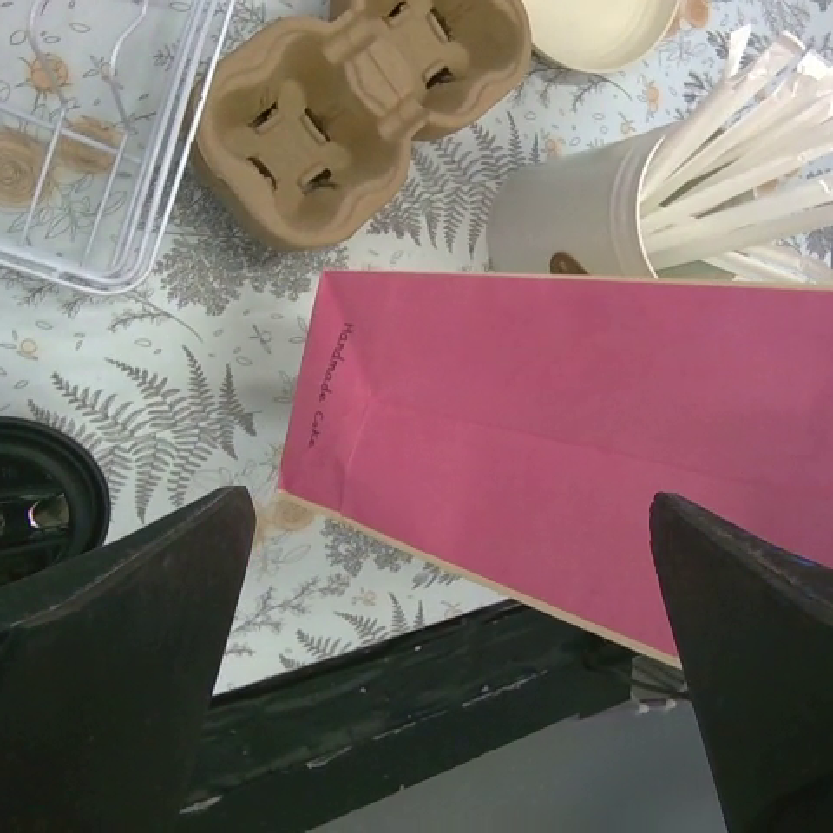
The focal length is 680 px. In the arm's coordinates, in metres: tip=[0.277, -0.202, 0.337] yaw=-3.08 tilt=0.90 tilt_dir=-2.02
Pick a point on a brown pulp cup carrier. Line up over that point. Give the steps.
Brown pulp cup carrier: pixel (316, 111)
Spot straight below the gripper: (182, 397)
Gap right in the picture ≈ 0.072 m
Gap up in the picture ≈ 0.167 m
Picture right, in the arm's axes = (cos(yaw), sin(yaw)) = (cos(-3.08), sin(-3.08)) = (-0.998, -0.062)
Picture up, in the arm's axes = (-sin(yaw), cos(yaw)) = (0.062, -0.998)
Move = gap right × picture right + gap up × picture up = 0.072 × (-0.998, -0.062) + 0.167 × (0.062, -0.998) = (-0.062, -0.171) m
New position = tip + move = (0.277, -0.202) + (-0.062, -0.171) = (0.215, -0.373) m
Distance to move = √((-0.062)² + (-0.171)²) = 0.182 m
Lined up to begin with (within 0.02 m)? 0.182 ≥ 0.02, so no
